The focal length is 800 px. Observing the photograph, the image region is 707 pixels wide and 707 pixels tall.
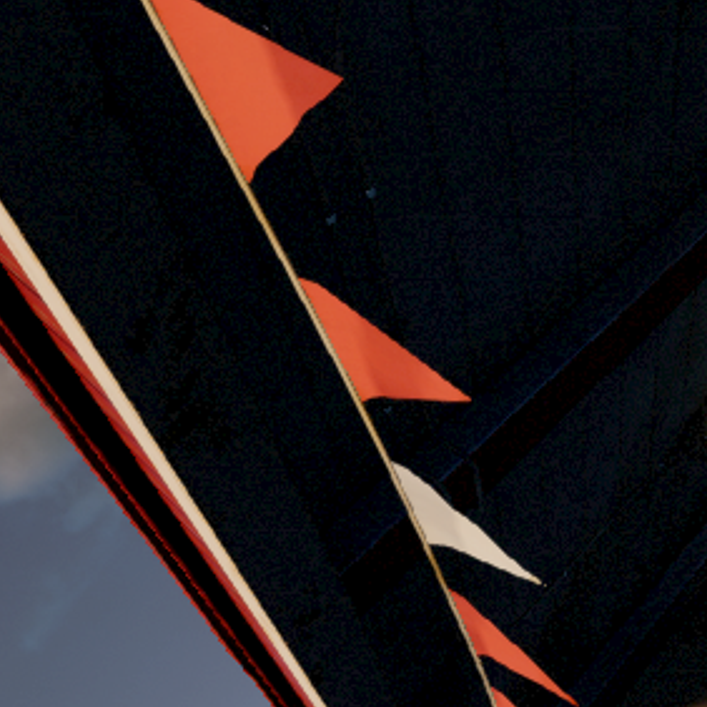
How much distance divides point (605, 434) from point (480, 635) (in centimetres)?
244

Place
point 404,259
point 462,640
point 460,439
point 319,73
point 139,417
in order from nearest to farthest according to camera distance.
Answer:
point 319,73 < point 139,417 < point 404,259 < point 460,439 < point 462,640

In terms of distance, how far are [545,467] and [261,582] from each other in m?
2.01

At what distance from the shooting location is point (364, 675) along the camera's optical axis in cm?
290

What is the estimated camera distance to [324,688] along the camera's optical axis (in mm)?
2744

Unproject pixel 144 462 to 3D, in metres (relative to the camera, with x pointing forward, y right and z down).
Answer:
(2.45, -0.60, 0.32)

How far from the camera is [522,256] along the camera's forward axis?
2.96 metres

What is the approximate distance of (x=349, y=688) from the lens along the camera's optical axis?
2.86 metres

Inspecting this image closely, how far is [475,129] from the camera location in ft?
8.17

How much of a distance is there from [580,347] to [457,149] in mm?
1103

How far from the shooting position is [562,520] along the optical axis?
14.1 feet

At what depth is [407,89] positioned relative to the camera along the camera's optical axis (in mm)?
2239

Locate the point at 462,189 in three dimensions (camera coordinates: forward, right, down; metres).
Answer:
(2.57, 0.37, -0.53)

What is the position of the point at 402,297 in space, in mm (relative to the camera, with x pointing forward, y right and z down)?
(2607, 176, -180)

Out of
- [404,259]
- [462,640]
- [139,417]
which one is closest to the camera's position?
[139,417]

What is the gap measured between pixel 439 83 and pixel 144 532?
1753 millimetres

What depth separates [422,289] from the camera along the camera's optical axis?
2.66 m

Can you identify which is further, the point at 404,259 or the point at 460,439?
the point at 460,439

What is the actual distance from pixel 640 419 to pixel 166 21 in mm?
3894

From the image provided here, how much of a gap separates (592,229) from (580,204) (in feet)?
0.61

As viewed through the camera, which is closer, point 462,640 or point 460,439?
point 460,439

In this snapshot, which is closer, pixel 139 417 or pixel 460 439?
pixel 139 417

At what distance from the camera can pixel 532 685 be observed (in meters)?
5.18
